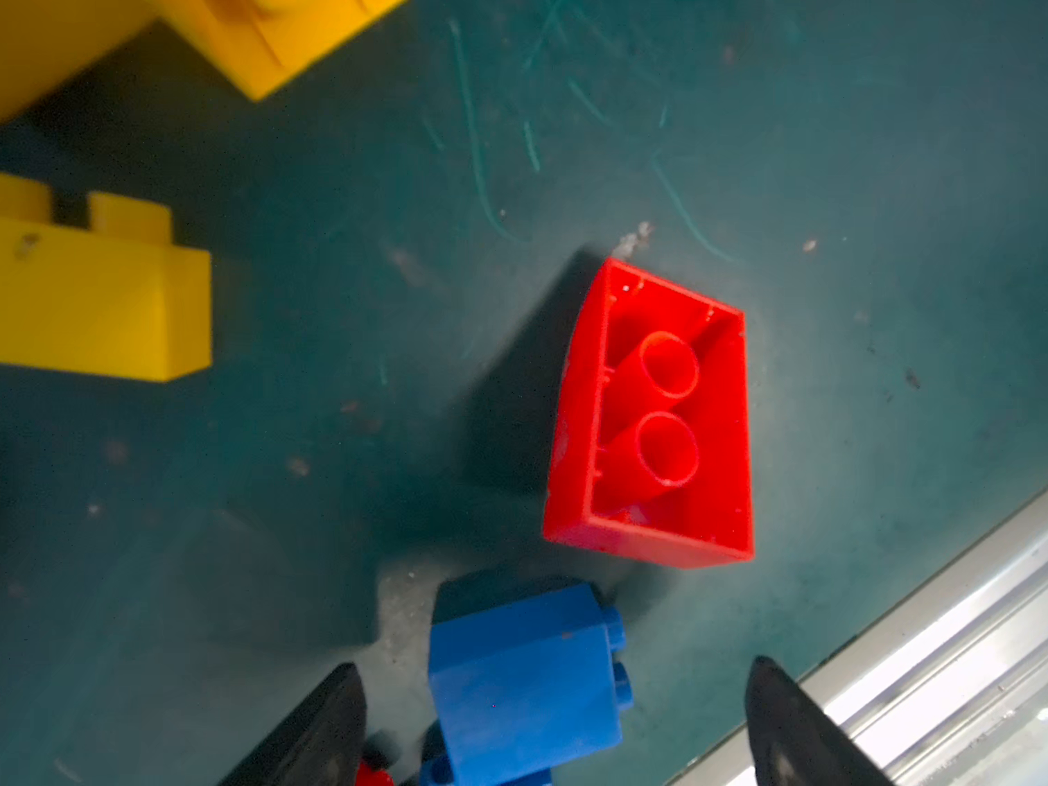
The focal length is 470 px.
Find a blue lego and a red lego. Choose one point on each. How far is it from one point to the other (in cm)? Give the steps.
Blue lego: pixel (527, 680), depth ≈ 10.0 cm
Red lego: pixel (652, 452), depth ≈ 8.8 cm
Offset in the image plane ≈ 5.2 cm
Depth offset = 10.0 - 8.8 = 1.2 cm
Distance = √(offset in the image plane² + depth offset²) = √(5.2² + 1.2²) = 5.3 cm
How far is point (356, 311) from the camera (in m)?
0.090
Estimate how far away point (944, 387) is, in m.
0.122
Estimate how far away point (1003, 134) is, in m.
0.107
